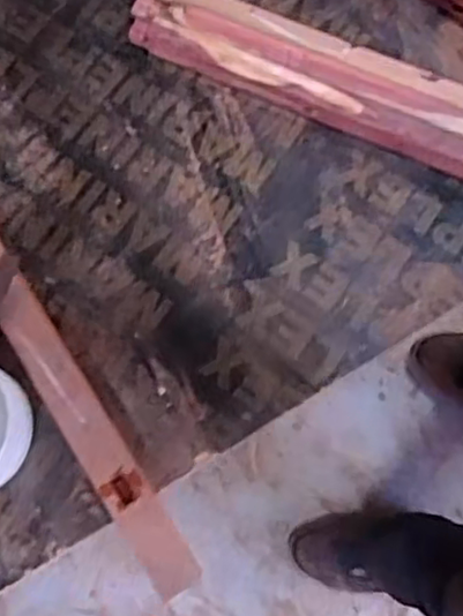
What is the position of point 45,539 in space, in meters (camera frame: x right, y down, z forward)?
(-0.130, 0.162, 0.517)

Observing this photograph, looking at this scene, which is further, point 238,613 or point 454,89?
point 238,613

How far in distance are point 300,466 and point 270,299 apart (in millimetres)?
771

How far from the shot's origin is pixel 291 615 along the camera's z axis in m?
1.182

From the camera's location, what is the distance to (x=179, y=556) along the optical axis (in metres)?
0.494

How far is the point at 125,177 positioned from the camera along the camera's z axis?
22.71 inches

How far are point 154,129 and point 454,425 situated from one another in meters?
0.870

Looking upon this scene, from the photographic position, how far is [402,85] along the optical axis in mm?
566

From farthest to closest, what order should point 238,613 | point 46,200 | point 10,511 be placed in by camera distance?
point 238,613, point 46,200, point 10,511

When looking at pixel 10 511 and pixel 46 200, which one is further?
pixel 46 200

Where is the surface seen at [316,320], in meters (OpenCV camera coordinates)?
(0.063, 0.009, 0.552)

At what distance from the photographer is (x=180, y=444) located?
534 mm

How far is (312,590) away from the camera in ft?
3.892

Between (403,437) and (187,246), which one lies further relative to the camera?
(403,437)

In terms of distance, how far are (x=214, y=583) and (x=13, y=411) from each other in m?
0.775

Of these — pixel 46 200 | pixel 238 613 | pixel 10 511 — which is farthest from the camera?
pixel 238 613

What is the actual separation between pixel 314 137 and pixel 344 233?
0.272 ft

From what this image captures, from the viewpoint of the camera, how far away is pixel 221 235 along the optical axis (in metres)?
0.564

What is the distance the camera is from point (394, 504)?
1231 millimetres

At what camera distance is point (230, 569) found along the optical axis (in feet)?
3.894

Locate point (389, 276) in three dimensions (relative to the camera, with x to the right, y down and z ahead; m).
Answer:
(0.118, -0.024, 0.561)

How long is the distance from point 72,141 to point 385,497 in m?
0.876

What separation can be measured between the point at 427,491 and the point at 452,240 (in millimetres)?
772
